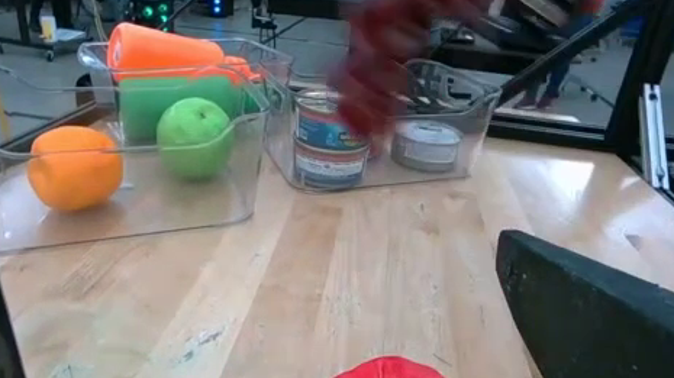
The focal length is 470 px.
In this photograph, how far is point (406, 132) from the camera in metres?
0.516

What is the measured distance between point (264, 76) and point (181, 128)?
0.427ft

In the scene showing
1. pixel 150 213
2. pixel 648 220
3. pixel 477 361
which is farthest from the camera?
pixel 648 220

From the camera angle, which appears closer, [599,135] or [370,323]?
[370,323]

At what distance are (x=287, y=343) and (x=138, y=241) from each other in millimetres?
165

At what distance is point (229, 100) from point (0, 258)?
288 mm

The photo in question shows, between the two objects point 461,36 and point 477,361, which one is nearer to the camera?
point 477,361

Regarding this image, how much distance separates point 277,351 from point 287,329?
2.0 cm

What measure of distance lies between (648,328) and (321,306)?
11.21 inches

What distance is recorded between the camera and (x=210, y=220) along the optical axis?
0.412 meters

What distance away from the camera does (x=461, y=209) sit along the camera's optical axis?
1.610 feet

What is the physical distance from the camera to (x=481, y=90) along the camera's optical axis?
56.0cm

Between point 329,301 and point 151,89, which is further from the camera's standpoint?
point 151,89

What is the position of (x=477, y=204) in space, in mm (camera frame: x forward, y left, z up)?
(504, -148, -16)

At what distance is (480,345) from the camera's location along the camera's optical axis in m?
0.322

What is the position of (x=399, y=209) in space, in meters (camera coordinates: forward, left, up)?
(0.477, -0.062, -0.020)

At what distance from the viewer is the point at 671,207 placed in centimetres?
54.6

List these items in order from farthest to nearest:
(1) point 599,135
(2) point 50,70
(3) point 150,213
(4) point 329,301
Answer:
(2) point 50,70, (1) point 599,135, (3) point 150,213, (4) point 329,301

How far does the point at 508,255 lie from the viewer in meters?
0.105

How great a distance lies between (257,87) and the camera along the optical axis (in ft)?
1.724

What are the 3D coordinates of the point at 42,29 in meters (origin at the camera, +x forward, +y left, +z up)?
(3.632, 2.392, 1.294)

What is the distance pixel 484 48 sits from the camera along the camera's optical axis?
103.6 centimetres

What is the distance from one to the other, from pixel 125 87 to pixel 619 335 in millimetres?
537
